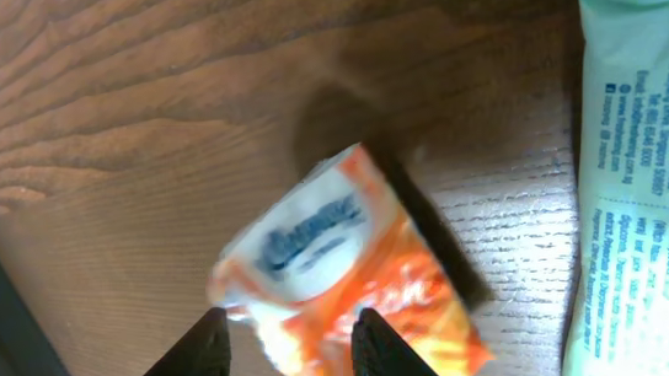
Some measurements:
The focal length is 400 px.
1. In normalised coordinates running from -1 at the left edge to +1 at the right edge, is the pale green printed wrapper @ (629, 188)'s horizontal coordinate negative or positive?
positive
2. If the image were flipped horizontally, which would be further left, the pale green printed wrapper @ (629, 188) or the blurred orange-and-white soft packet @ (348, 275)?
the pale green printed wrapper
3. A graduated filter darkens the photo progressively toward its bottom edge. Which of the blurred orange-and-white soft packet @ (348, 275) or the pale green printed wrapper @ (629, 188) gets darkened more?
the blurred orange-and-white soft packet
